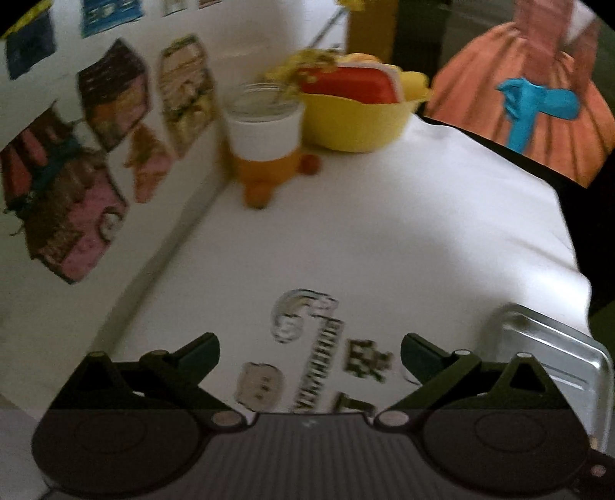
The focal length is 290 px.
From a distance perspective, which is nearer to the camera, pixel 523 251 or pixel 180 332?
pixel 180 332

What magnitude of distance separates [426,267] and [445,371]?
21.3 centimetres

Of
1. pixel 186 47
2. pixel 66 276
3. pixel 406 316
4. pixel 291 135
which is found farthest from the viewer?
pixel 291 135

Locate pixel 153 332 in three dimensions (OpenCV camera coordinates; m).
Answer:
(-0.137, 0.058, 0.219)

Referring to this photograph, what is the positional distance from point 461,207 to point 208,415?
0.368 m

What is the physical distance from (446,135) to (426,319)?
351 millimetres

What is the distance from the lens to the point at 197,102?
215 mm

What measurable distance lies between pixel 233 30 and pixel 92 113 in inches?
7.47

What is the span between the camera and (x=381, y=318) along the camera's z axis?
0.804 ft

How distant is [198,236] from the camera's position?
276 mm

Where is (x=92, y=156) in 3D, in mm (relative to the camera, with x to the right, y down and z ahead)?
(-136, -69, 130)

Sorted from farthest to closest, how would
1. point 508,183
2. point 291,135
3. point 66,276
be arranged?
point 508,183 → point 291,135 → point 66,276

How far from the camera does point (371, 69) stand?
10.61 inches

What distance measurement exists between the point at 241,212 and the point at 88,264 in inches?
6.76

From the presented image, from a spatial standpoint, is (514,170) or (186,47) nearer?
(186,47)

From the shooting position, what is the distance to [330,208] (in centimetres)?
30.8

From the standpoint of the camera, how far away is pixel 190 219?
0.909 feet

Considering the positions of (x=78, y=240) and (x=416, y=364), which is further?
(x=78, y=240)

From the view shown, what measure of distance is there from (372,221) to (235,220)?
0.481ft

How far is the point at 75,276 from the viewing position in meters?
0.148

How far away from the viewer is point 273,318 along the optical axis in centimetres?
23.8

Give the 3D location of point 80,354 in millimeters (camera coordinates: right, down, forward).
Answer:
(-174, 67, 156)

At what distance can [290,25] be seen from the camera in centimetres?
31.3
